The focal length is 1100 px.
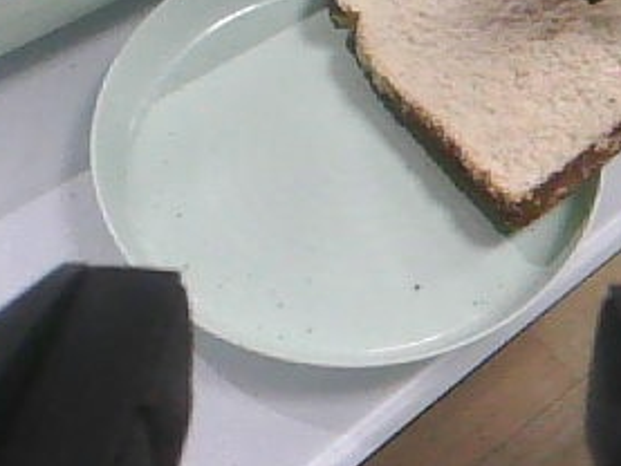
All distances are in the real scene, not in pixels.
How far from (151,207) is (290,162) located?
0.05 meters

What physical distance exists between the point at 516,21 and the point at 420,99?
51 millimetres

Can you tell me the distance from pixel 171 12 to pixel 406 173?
0.11 metres

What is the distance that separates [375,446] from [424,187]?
9.7cm

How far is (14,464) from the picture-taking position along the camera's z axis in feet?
0.29

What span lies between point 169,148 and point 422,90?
0.10 metres

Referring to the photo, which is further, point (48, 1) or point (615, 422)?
point (48, 1)

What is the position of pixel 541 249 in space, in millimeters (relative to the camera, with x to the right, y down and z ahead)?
(83, 6, 392)

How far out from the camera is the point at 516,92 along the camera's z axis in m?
0.39

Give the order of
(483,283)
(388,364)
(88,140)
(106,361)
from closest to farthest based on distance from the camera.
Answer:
(106,361) < (388,364) < (483,283) < (88,140)

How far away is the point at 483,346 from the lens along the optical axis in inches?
14.85

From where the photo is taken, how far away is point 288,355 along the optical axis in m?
0.36

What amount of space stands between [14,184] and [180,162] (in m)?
0.06

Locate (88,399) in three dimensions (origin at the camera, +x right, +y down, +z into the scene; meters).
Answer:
(-0.018, 0.013, 0.095)

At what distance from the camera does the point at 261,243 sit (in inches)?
15.57

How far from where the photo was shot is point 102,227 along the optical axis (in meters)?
0.41

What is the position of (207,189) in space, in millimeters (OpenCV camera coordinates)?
(-37, -16, 406)

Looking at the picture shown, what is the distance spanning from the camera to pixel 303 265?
391mm

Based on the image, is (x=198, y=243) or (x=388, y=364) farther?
(x=198, y=243)

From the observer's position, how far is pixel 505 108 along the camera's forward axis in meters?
0.39

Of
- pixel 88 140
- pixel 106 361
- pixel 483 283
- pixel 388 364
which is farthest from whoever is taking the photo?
pixel 88 140

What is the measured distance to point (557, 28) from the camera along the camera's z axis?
0.40 metres
